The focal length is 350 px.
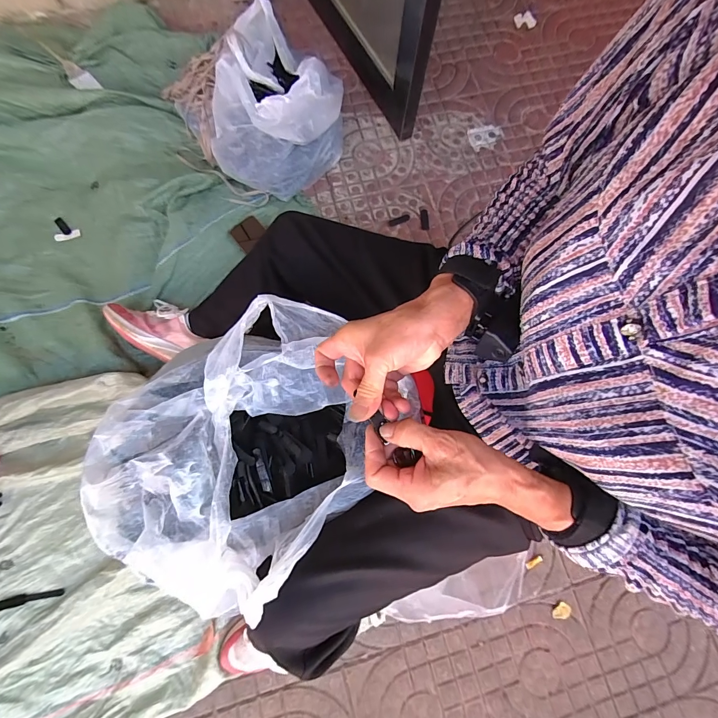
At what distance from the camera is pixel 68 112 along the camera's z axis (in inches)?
34.49

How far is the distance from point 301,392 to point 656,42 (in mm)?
418

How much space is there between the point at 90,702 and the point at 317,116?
1272 mm

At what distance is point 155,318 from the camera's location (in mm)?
753

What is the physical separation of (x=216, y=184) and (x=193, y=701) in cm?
110.3

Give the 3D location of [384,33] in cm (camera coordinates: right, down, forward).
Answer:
(7.8, -97.2, 105.3)

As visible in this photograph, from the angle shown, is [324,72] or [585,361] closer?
[585,361]

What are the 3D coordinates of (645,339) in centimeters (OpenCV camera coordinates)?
(15.6, -1.1, 19.2)

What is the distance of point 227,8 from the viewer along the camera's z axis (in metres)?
1.087

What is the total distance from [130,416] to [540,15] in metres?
1.743

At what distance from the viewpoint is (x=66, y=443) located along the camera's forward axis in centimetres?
74.0

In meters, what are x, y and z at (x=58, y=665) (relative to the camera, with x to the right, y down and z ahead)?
(-0.575, 0.587, 0.675)

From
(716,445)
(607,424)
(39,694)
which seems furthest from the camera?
(39,694)

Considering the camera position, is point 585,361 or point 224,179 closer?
point 585,361

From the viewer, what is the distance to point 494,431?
377 millimetres

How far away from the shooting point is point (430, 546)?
36.3 cm

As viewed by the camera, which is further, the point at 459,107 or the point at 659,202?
the point at 459,107

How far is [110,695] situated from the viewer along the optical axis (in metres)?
0.667

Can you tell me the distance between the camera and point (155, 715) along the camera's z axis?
2.162ft

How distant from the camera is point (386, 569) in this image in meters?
0.345

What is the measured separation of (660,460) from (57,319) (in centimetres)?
105.2

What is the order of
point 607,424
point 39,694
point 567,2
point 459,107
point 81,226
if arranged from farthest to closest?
point 567,2 > point 459,107 > point 81,226 > point 39,694 > point 607,424
